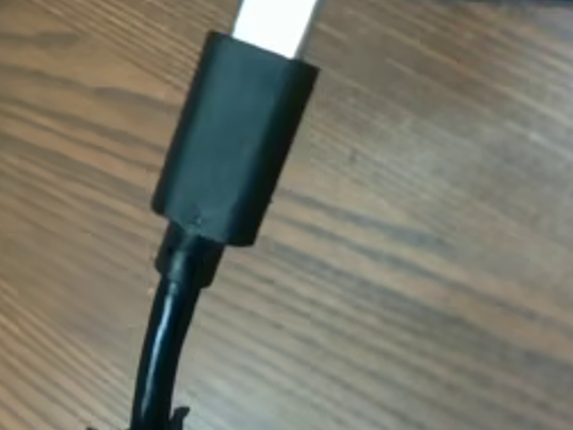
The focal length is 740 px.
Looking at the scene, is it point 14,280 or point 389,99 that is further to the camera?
point 14,280

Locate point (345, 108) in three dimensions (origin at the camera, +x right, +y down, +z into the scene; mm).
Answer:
(21, -41, 291)

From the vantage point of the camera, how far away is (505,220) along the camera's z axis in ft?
0.913

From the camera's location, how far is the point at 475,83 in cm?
27.8

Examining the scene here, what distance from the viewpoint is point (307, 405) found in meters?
0.301

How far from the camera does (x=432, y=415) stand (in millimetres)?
288

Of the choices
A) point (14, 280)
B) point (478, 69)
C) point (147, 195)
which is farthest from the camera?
point (14, 280)

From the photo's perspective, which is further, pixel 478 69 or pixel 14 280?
pixel 14 280

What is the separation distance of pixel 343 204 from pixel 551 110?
7.8cm

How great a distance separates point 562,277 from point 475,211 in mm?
36

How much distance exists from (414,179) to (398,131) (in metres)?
0.019

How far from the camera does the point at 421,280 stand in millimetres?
287

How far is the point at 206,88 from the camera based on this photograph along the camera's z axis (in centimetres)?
8.4

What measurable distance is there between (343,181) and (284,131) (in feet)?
0.688

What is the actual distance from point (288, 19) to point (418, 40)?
21.2cm

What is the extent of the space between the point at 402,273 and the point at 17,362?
184mm

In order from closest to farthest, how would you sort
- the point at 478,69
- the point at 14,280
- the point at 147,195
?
the point at 478,69
the point at 147,195
the point at 14,280

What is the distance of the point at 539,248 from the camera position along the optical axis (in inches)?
10.85

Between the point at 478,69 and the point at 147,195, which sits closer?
the point at 478,69

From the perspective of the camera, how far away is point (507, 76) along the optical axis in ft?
0.904

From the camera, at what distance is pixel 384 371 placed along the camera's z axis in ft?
0.960

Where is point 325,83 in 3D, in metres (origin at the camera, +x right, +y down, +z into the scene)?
(0.014, -0.051, 0.292)

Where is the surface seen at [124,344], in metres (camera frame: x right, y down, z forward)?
(-0.072, 0.057, 0.322)
